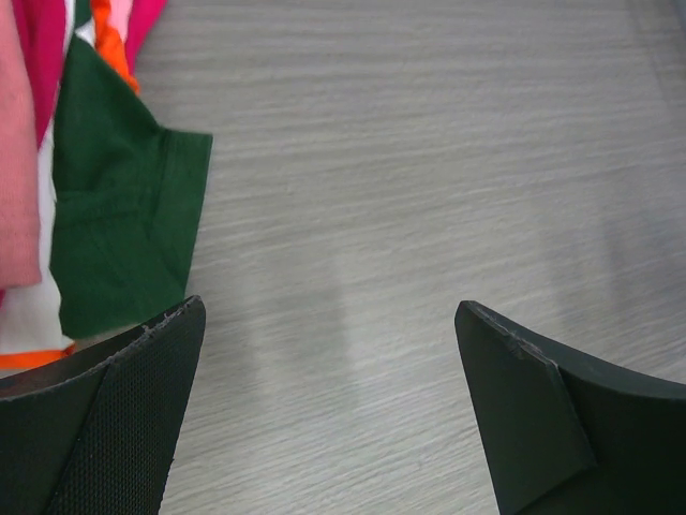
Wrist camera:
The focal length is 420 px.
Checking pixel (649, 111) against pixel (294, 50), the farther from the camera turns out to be pixel (649, 111).
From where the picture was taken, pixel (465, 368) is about 6 inches away.
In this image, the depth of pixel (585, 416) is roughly 3 inches.
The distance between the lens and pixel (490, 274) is 12 inches.
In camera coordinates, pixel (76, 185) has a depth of 7 inches.
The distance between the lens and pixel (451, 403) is 11 inches.
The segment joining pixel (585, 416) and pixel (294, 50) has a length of 11 inches.
